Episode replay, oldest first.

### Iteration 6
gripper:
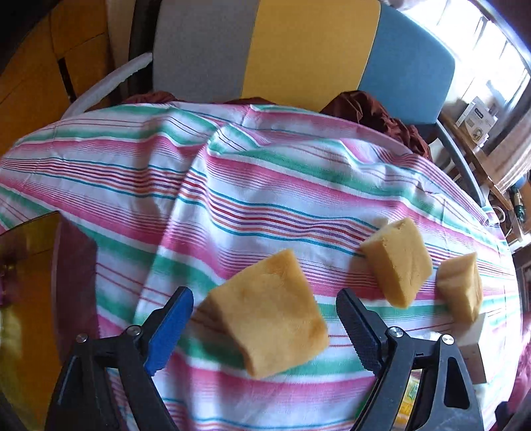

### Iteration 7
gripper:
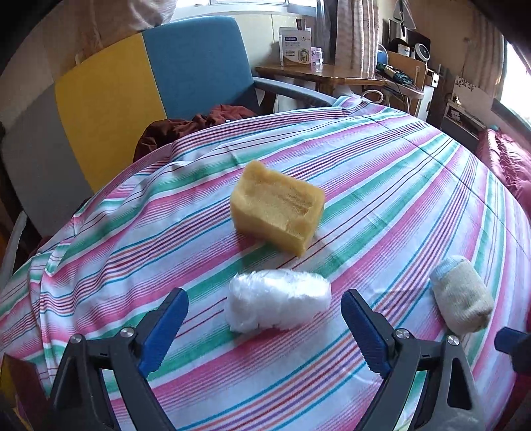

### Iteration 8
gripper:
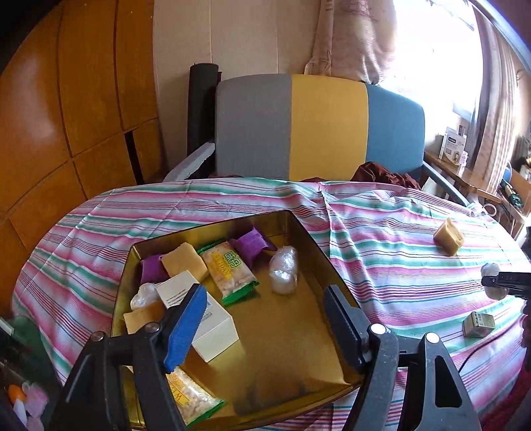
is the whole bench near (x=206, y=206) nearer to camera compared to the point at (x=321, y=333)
No
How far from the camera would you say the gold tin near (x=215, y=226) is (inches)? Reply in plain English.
The distance from the camera to the gold tin near (x=215, y=226) is 12.6 in.
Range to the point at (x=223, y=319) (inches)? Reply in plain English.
The distance between the lens and the point at (x=223, y=319) is 7.3 in.
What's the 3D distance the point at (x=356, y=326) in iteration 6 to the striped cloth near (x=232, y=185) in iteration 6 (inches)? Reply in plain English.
The straight-line distance between the point at (x=356, y=326) in iteration 6 and the striped cloth near (x=232, y=185) in iteration 6 is 6.0 in.
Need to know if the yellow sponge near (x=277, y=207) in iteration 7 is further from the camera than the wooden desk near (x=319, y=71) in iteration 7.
No
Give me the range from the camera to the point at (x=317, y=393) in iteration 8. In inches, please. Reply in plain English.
The image puts the point at (x=317, y=393) in iteration 8 at a depth of 6.4 in.
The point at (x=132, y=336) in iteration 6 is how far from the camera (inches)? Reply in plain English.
The estimated depth of the point at (x=132, y=336) in iteration 6 from the camera is 2.4 in.
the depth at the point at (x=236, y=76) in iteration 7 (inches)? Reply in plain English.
Measured from the camera, the point at (x=236, y=76) in iteration 7 is 24.4 in away.
